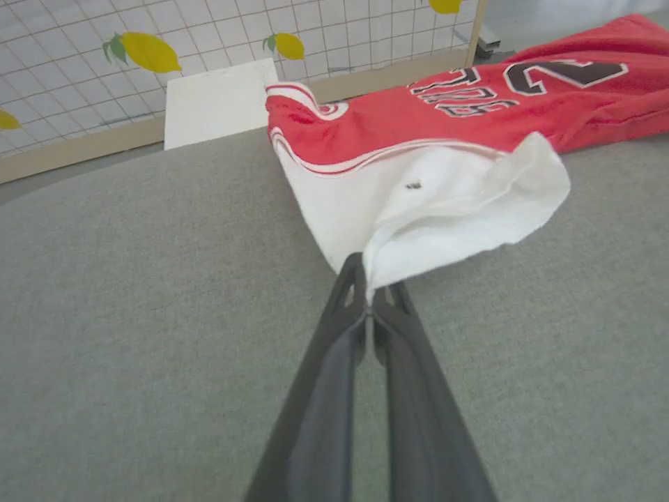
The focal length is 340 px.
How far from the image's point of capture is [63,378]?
0.20 m

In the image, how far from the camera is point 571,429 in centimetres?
14.8

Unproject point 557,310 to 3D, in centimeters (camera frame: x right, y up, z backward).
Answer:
(11.8, -3.2, -17.3)

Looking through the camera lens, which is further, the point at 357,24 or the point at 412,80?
the point at 412,80

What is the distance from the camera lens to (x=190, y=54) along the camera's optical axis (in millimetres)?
669

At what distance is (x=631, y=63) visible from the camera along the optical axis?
0.783ft

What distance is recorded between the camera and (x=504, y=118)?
238 millimetres

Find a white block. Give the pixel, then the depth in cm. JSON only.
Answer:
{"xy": [217, 100], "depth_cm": 66.2}

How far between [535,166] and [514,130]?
0.359 ft

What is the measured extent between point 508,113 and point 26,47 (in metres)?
0.80

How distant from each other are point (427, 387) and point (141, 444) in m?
0.17

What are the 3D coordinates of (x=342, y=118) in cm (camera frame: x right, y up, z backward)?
(0.6, 10.4, -26.4)

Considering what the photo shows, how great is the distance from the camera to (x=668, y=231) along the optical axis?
186mm

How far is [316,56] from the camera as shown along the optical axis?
727 millimetres

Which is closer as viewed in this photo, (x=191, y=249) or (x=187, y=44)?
(x=191, y=249)

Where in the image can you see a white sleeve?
[440,210]

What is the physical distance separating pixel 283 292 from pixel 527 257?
0.14m

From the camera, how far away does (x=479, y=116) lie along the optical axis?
244mm
